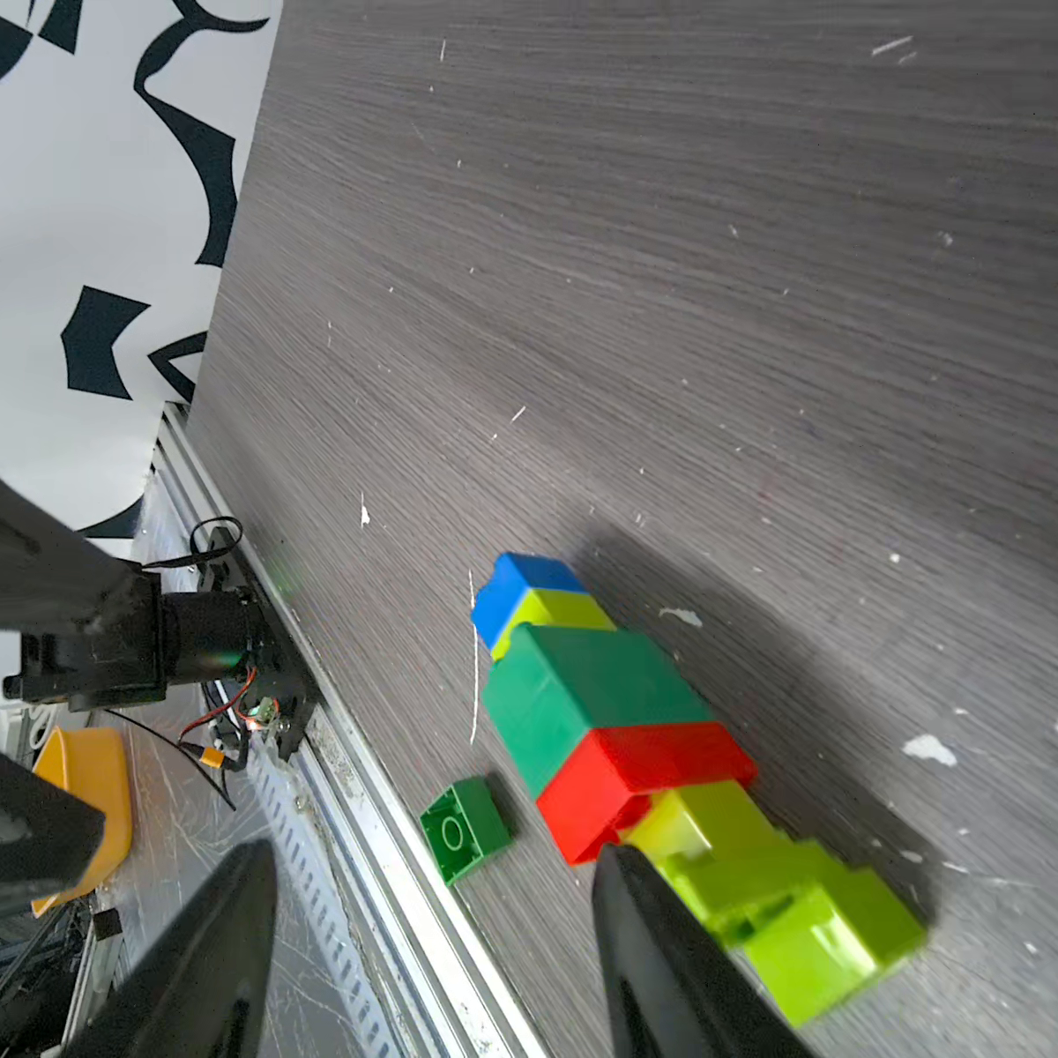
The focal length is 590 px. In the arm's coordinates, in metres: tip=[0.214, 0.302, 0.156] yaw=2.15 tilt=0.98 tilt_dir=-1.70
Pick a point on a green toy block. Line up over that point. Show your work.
Green toy block: pixel (467, 831)
Where the gripper would land: (449, 872)
Offset right in the picture ≈ -0.130 m (measured parallel to the ground, though from here the point appears right of the landing spot)
Offset up in the picture ≈ -0.056 m (measured parallel to the ground, though from here the point appears above the landing spot)
Picture right, in the arm's axes = (cos(yaw), sin(yaw)) = (cos(2.15), sin(2.15)) = (-0.547, 0.837)
Picture up, in the arm's axes = (-sin(yaw), cos(yaw)) = (-0.837, -0.547)
Move = offset right · picture right + offset up · picture up = -0.130 · (-0.547, 0.837) + (-0.056) · (-0.837, -0.547) = (0.118, -0.078) m
Target = tip + move = (0.214, 0.302) + (0.118, -0.078) = (0.332, 0.224) m
Distance to move = √(0.118² + (-0.078)²) = 0.141 m
Already lined up (within 0.02 m)? 0.141 ≥ 0.02, so no
